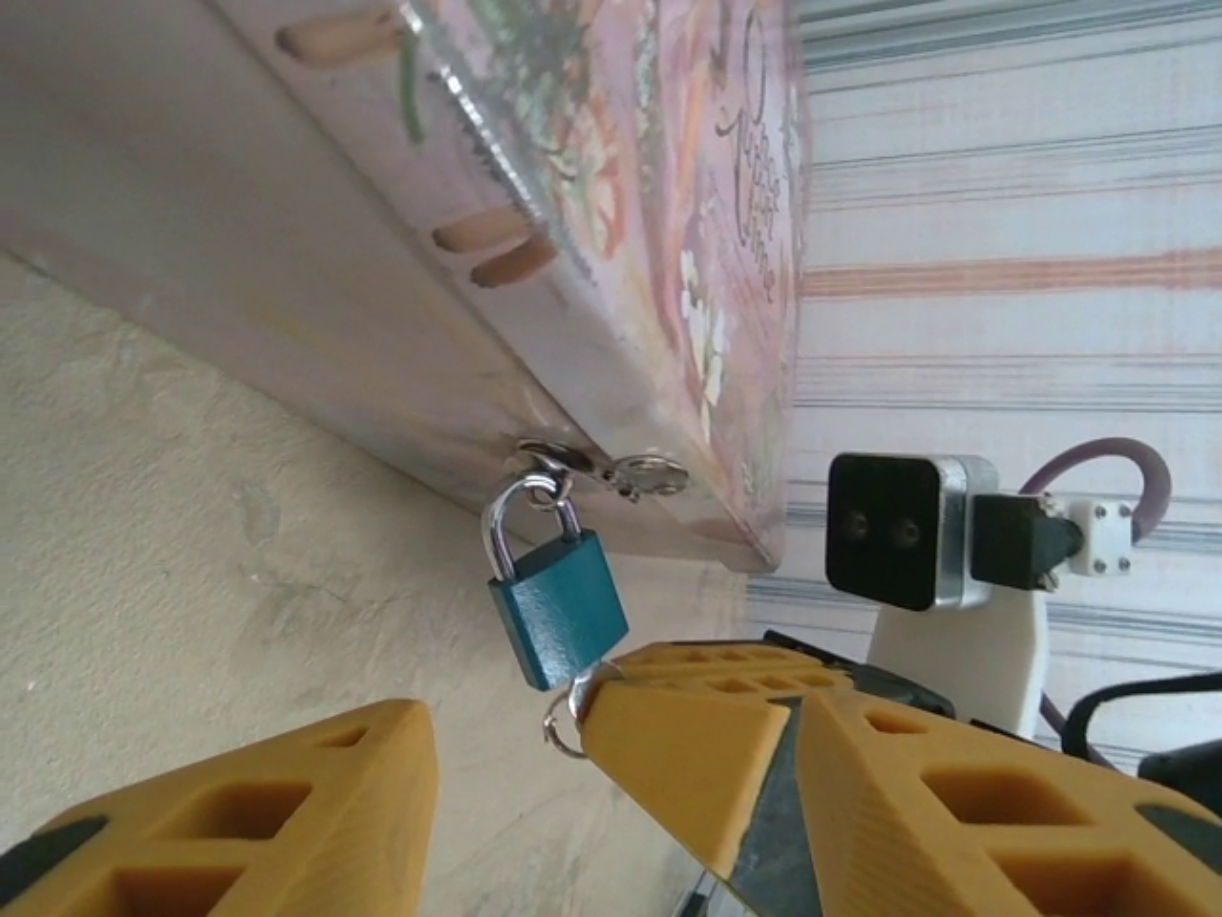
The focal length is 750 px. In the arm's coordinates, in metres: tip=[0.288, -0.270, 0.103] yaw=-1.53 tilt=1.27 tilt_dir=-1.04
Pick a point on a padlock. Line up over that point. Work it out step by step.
Padlock: at (558, 600)
Where the gripper would land: (113, 657)
Gap right in the picture ≈ 0.046 m
Gap up in the picture ≈ 0.006 m
Picture right, in the arm's axes = (cos(yaw), sin(yaw)) = (cos(-1.53), sin(-1.53)) = (0.041, -0.999)
Picture up, in the arm's axes = (-sin(yaw), cos(yaw)) = (0.999, 0.041)
Move = gap right × picture right + gap up × picture up = 0.046 × (0.041, -0.999) + 0.006 × (0.999, 0.041) = (0.008, -0.046) m
Goal = tip + move = (0.288, -0.270) + (0.008, -0.046) = (0.296, -0.316) m
Length of the move = √(0.008² + (-0.046)²) = 0.047 m
Already lined up (within 0.02 m)? 0.047 ≥ 0.02, so no
